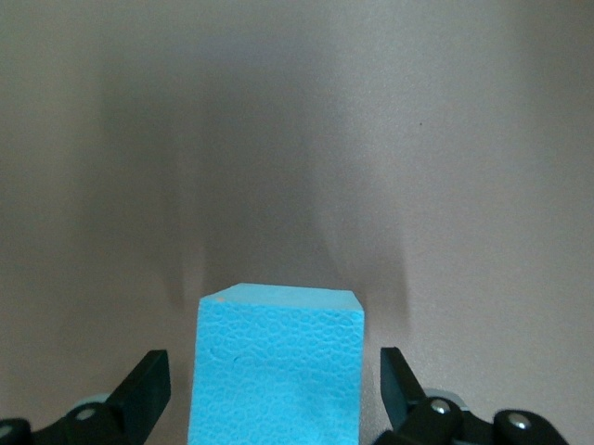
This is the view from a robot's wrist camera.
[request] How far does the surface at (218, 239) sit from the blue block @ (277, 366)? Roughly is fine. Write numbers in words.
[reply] Eighty-nine millimetres.
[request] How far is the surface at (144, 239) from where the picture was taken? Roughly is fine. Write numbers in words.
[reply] One hundred ninety-six millimetres.
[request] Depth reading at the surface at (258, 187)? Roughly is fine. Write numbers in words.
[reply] One hundred ninety-four millimetres.
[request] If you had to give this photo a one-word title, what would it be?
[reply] Block
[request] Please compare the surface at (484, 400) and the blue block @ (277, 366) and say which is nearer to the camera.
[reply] The blue block @ (277, 366).
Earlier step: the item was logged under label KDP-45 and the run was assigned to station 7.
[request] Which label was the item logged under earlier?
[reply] The item was logged under label KDP-45.
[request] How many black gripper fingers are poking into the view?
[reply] There are two black gripper fingers.
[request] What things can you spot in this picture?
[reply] Blue block, black gripper fingers, grey surface
